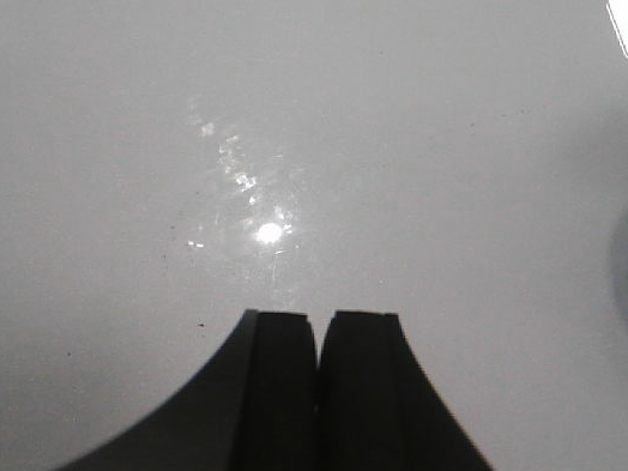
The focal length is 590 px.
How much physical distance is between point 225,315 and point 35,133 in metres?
0.196

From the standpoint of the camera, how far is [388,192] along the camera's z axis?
387 millimetres

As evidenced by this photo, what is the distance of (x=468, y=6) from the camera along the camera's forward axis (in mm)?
479

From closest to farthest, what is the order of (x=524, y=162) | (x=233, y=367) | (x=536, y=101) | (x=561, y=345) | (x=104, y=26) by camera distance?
(x=233, y=367), (x=561, y=345), (x=524, y=162), (x=536, y=101), (x=104, y=26)

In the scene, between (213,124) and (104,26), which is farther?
(104,26)

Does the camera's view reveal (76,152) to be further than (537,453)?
Yes

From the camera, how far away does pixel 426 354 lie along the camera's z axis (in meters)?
0.332

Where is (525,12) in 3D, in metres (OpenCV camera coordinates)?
(0.172, -0.181, 0.475)

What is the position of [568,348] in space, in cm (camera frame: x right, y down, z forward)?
(14.4, 6.4, 33.4)

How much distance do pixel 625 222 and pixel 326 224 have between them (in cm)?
19.1

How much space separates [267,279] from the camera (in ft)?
1.164

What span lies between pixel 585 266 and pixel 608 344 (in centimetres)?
4.9

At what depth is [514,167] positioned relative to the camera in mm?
397

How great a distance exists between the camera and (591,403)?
31.9 cm

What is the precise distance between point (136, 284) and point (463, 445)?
0.992ft

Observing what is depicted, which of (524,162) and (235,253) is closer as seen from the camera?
(235,253)

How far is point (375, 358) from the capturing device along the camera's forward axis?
0.099m

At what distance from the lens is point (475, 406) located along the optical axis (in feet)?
1.041

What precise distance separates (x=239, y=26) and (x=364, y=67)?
0.108 meters

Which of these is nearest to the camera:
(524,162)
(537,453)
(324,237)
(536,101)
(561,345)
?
(537,453)

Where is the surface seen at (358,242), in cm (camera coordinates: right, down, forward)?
(2.8, 0.4, 36.8)

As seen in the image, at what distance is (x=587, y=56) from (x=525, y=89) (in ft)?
0.207

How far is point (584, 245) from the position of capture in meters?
0.367
